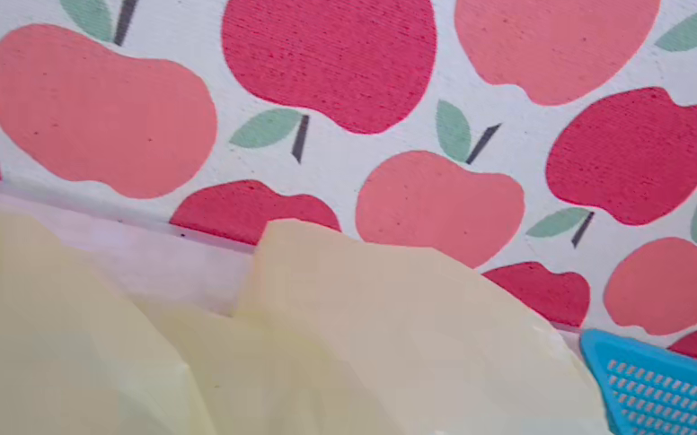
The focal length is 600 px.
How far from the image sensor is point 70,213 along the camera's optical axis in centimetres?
51.4

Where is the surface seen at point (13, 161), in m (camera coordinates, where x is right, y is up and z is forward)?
(-0.300, 0.044, 0.529)

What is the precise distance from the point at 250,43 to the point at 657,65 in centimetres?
37.8

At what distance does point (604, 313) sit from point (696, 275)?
0.11 metres

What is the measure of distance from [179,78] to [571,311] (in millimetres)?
534

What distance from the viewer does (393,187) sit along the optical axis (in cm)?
62.1

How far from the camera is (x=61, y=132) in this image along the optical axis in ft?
1.72

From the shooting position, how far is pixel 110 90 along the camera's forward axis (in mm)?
516

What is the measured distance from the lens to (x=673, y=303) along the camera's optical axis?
0.79 meters

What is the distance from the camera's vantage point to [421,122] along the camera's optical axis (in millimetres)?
592

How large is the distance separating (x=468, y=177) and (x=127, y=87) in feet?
1.09

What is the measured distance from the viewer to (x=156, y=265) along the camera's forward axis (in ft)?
1.67

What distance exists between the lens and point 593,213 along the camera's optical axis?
0.69 meters

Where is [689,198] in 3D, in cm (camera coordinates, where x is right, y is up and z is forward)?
(37.1, 1.3, 70.2)

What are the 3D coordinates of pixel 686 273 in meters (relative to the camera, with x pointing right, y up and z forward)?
(0.409, -0.069, 0.765)

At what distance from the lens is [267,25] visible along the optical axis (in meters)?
0.52

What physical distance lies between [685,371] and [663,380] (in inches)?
0.76

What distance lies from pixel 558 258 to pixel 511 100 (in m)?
0.21
